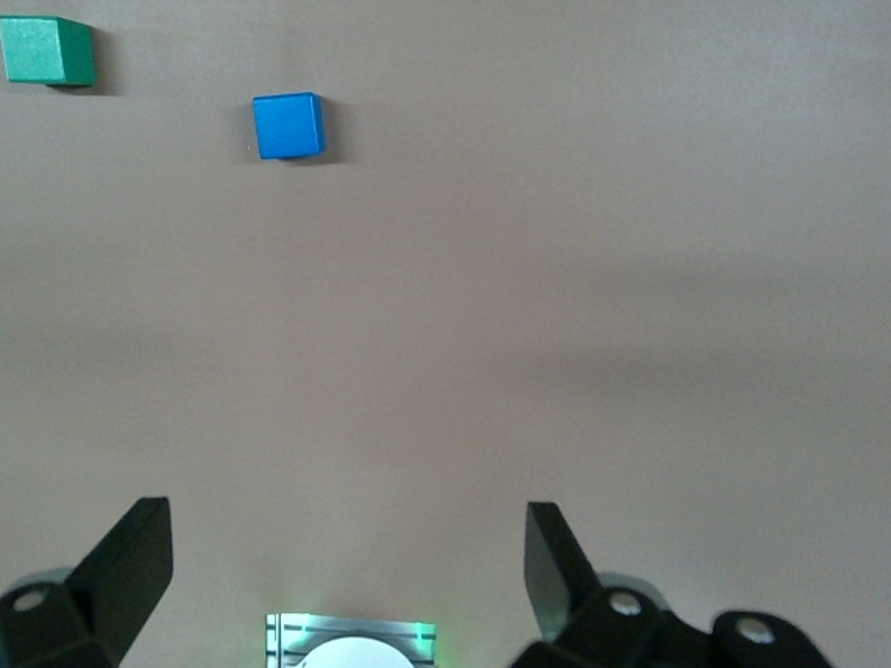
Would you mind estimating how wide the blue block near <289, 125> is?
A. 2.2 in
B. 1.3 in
A
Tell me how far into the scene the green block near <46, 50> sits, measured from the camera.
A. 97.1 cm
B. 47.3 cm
B
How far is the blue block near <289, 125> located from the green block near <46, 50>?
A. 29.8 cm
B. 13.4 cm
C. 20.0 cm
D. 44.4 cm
C
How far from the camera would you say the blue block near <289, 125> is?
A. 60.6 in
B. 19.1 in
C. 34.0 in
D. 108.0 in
B
